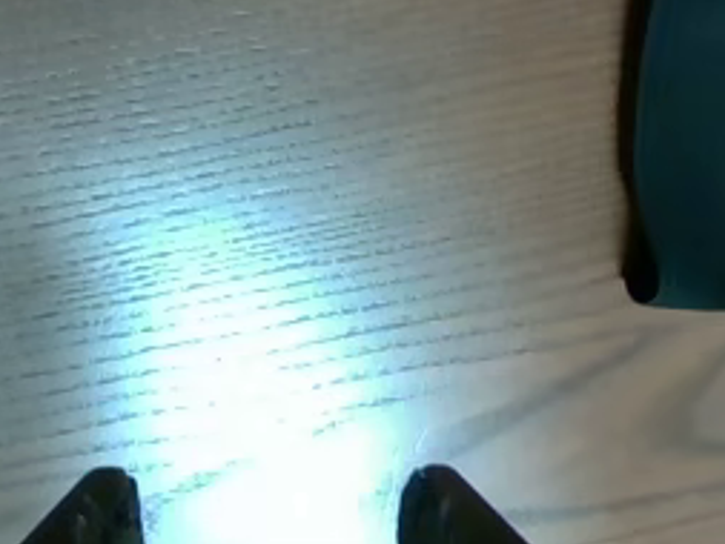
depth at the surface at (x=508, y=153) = 28.2 centimetres.
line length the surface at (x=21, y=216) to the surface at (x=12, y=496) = 9.2 centimetres.
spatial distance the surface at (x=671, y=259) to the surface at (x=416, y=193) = 8.7 centimetres.
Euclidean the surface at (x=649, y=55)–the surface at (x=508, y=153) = 4.9 centimetres.
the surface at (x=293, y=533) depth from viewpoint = 32.0 centimetres.
